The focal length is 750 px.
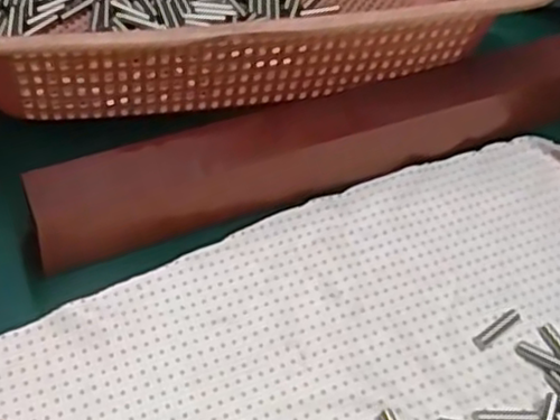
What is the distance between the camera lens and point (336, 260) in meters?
0.330

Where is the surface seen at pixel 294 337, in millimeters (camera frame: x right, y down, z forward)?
(4, 49, 306)

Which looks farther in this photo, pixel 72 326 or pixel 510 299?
pixel 510 299

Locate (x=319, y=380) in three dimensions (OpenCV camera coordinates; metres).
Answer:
(0.014, 0.062, 0.297)

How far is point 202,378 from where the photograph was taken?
290mm

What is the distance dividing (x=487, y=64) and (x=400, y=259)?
0.104 metres

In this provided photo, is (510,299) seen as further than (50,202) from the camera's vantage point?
Yes

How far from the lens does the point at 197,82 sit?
333mm

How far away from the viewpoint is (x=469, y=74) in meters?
0.356

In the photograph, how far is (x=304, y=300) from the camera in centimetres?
31.7

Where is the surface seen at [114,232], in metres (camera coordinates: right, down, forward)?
(-0.068, 0.009, 0.305)

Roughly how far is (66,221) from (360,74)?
15.1 centimetres

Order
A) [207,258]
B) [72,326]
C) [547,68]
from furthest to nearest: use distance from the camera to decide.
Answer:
1. [547,68]
2. [207,258]
3. [72,326]

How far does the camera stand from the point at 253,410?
0.940 ft

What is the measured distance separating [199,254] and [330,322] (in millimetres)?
60

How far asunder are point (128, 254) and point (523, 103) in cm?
20.3

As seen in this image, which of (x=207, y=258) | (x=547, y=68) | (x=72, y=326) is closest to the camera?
(x=72, y=326)

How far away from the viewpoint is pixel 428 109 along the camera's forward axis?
34.0 centimetres

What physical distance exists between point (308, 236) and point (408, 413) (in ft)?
0.267

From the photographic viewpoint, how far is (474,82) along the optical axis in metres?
0.354

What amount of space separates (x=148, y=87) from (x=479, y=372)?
17.7cm

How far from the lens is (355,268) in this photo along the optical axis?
33.0 centimetres

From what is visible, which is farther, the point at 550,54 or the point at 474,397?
the point at 550,54
